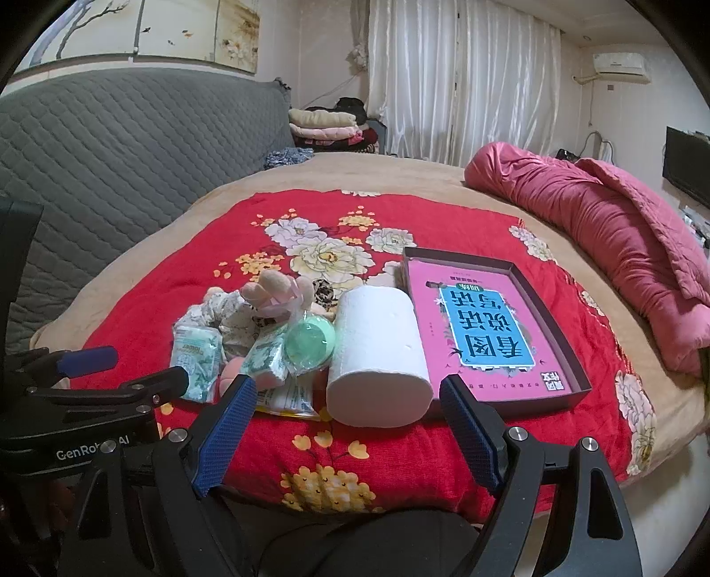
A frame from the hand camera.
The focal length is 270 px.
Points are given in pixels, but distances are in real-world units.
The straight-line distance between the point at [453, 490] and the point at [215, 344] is twenty-seven centimetres.
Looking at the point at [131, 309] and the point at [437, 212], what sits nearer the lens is the point at [131, 309].
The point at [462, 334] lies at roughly thirty-three centimetres from the camera.
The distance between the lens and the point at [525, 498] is five centimetres.
